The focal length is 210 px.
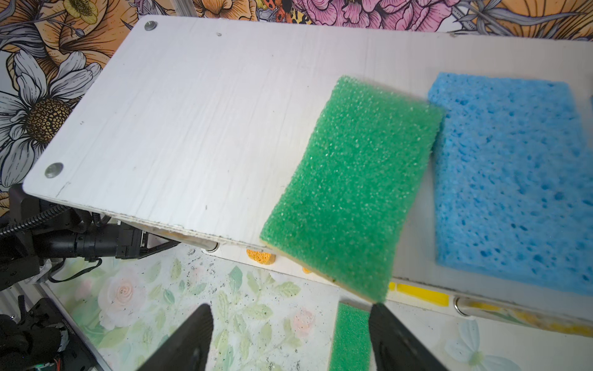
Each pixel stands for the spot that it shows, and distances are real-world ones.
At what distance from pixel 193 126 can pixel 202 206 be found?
0.214 feet

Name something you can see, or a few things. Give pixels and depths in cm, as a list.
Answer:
- shelf [192,112]: 16.8 cm
- blue sponge [510,179]: 11.2 cm

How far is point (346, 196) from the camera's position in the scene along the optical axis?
0.369 ft

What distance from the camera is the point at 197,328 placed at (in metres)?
0.078

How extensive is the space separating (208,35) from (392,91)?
17.8cm

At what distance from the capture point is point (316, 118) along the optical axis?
15.7 centimetres

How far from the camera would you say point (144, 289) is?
0.459 meters

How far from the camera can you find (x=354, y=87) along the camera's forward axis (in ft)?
0.460

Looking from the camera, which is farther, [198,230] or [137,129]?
[137,129]

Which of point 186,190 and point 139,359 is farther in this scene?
point 139,359

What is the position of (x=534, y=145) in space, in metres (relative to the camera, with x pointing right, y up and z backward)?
(0.139, 0.027, -0.118)

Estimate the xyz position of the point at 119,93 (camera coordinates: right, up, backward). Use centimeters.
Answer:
(-15.0, 8.5, -18.2)

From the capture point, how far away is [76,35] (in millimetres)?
470

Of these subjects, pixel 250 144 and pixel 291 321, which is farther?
pixel 291 321

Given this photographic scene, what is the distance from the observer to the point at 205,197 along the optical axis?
0.456ft

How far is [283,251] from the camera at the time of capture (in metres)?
0.109

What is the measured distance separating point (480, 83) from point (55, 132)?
805 mm
